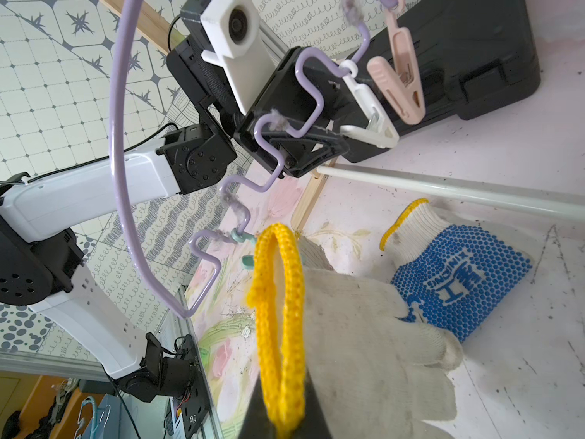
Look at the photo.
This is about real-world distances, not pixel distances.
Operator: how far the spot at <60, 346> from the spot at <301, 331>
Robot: ~911 millimetres
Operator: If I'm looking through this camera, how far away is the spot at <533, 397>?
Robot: It's roughly 202 millimetres from the lens.
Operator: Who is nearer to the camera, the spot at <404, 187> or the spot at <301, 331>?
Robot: That would be the spot at <301, 331>.
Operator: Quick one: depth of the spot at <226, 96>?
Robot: That's 277 millimetres.
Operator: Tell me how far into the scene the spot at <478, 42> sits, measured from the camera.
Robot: It's about 276 millimetres away.
